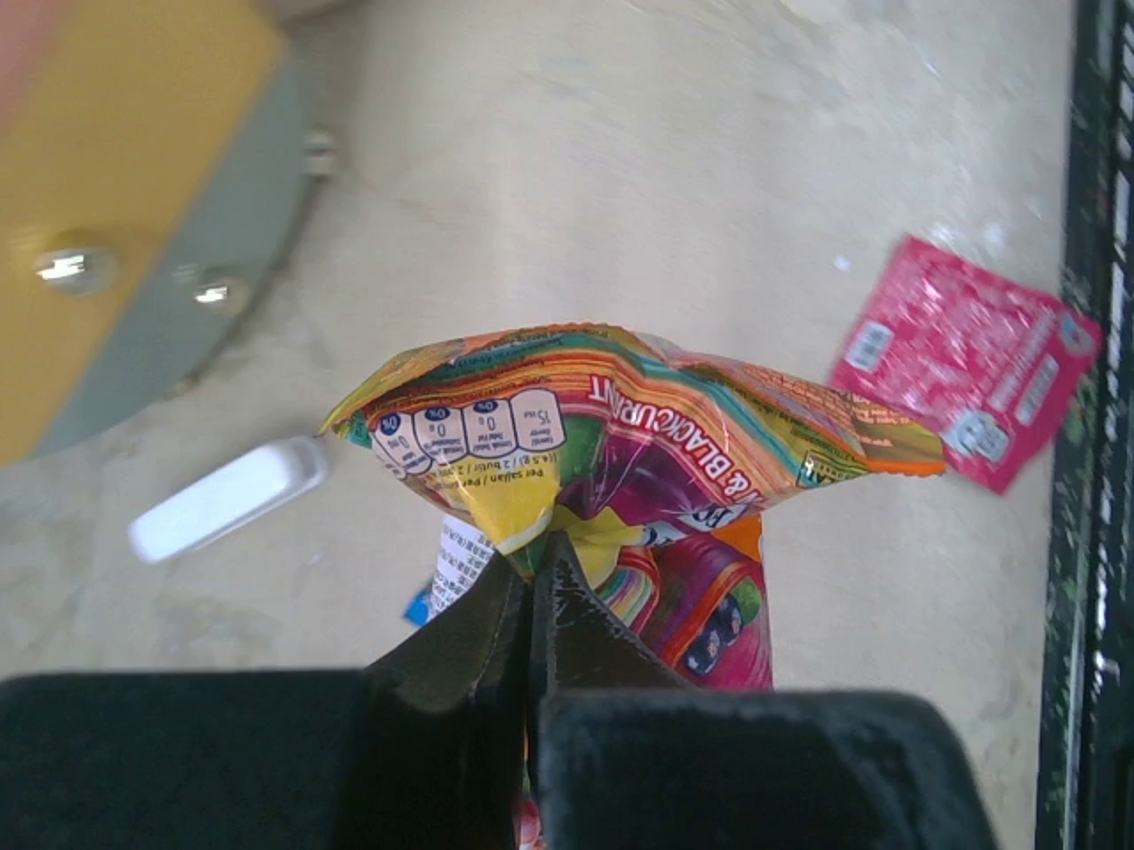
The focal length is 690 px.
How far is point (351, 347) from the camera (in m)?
0.376
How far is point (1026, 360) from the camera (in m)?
0.309
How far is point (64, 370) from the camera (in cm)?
28.6
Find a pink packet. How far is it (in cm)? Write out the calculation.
Pixel: (978, 355)
Opposite edges: (867, 307), (1062, 415)
Size in the image = √((1062 - 867)² + (415 - 307)²) = 223 px
Physical size ≈ 10.1 cm
Distance = focal length × physical size / size in the image = 690 × 10.1 / 223 = 31.3 cm
